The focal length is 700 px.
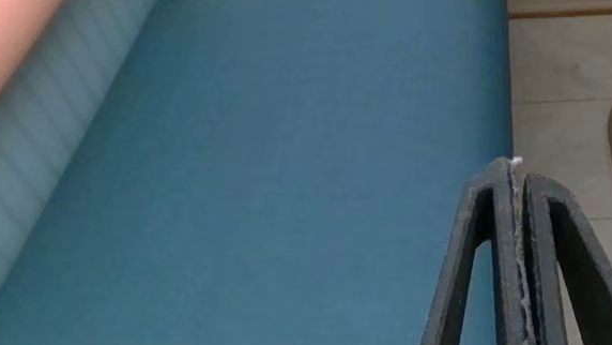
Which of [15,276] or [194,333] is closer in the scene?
[194,333]

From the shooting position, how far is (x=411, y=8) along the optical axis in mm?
945

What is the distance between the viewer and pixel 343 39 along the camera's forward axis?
92.7 cm

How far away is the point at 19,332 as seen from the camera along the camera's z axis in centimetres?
70.8

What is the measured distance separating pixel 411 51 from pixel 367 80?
7.3 cm

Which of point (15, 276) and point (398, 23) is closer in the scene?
point (15, 276)

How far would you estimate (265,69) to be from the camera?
3.015 ft

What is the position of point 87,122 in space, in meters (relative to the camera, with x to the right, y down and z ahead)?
(-0.259, -0.060, 0.930)

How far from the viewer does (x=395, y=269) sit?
649mm

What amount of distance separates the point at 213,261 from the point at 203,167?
14.0 centimetres

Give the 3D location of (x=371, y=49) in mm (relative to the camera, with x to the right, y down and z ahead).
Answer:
(87, -156, 898)

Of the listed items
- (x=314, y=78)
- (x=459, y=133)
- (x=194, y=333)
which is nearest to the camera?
(x=194, y=333)

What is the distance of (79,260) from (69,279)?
23 mm

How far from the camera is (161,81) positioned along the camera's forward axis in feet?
3.12

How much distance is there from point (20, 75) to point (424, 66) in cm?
44.4

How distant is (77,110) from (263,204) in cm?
29.9

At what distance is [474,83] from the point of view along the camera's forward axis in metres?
0.81

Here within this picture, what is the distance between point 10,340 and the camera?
0.70 metres

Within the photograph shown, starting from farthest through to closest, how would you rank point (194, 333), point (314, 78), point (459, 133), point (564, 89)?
point (564, 89) → point (314, 78) → point (459, 133) → point (194, 333)

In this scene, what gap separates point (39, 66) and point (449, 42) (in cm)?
47.4

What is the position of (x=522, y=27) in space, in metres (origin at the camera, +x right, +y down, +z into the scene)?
(0.519, -0.351, 1.627)

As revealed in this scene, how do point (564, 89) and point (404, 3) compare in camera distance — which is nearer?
point (404, 3)

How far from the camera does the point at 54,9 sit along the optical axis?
0.82 meters
